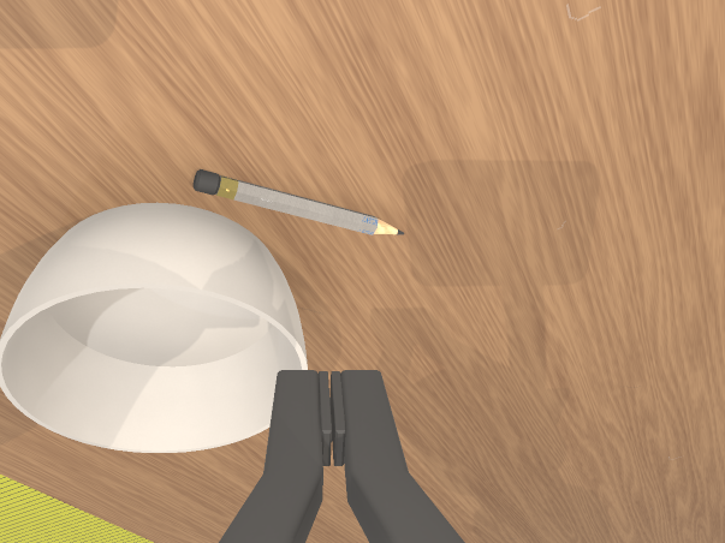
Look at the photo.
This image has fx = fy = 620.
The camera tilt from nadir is 49°.
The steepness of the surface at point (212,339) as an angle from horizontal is 0°.
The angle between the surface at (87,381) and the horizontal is 80°.
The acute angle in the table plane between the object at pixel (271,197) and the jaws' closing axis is 22°.
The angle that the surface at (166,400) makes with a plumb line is 9°.
